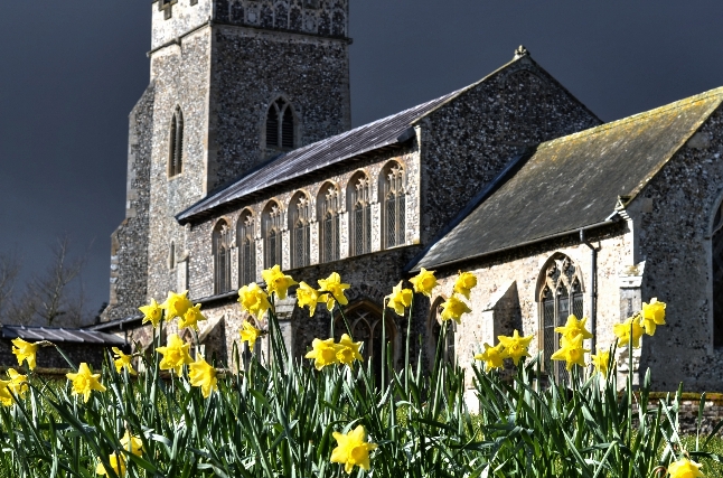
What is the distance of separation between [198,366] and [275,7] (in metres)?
40.6

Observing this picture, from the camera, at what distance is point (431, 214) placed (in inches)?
1201

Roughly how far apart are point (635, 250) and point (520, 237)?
3.23m

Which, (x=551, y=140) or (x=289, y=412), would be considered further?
(x=551, y=140)

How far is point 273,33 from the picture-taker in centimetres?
4673

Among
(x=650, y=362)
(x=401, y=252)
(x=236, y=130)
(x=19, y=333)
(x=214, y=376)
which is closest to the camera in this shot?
(x=214, y=376)

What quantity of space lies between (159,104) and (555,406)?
140ft

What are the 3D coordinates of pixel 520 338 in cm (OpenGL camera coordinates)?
(104, -65, -824)

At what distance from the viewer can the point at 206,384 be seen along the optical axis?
7.35 m

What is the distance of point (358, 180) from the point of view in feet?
111

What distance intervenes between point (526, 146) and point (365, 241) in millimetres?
4894

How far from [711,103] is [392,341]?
931 centimetres

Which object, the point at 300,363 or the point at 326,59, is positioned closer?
the point at 300,363

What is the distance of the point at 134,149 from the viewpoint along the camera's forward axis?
2001 inches

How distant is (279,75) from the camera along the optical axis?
153 feet

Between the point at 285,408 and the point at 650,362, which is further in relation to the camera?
the point at 650,362

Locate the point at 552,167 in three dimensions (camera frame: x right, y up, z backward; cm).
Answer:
(444, 167, -2924)

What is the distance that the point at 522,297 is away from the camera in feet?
83.1

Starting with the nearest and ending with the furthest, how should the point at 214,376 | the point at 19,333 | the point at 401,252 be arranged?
the point at 214,376, the point at 401,252, the point at 19,333

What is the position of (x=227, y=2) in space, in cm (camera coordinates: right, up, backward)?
(-487, 861, -4626)

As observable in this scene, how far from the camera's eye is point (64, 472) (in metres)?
8.01

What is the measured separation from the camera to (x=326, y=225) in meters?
35.4

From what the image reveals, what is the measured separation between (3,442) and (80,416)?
531mm
